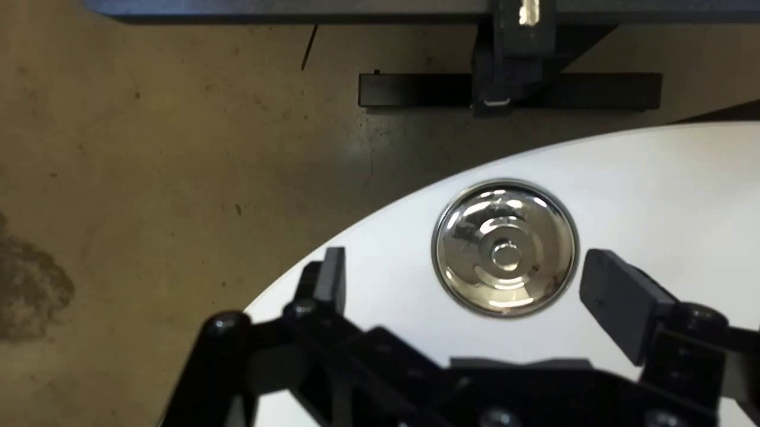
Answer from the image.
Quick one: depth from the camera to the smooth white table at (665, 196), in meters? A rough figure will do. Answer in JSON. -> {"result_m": 0.27}
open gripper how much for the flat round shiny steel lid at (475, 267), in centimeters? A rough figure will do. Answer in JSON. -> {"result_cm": 9}
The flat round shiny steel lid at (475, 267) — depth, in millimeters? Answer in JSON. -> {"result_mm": 285}
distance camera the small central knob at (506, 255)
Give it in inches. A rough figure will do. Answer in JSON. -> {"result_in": 11}
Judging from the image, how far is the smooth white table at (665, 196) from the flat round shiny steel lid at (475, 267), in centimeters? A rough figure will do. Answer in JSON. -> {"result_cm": 12}
